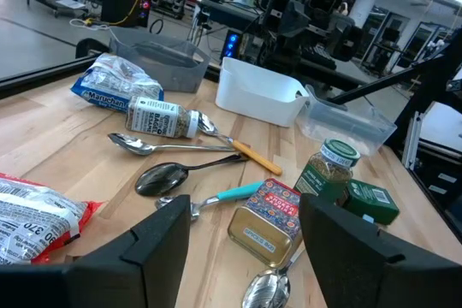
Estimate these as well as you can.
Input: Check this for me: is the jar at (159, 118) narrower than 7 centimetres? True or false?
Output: True
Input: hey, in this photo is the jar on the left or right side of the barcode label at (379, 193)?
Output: Left
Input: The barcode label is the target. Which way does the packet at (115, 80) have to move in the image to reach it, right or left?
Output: Right
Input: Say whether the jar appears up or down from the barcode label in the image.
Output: Up
